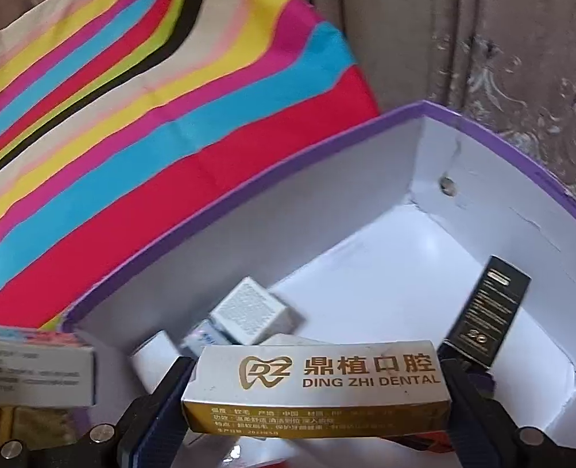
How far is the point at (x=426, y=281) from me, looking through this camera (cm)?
Maybe 27.6cm.

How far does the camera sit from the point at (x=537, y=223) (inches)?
Its depth is about 8.0in.

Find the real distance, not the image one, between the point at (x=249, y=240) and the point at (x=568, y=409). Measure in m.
Straight line: 0.277m.

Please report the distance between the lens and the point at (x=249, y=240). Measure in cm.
24.4cm.

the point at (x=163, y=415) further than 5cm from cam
Yes.

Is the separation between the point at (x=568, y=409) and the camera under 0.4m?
Yes.

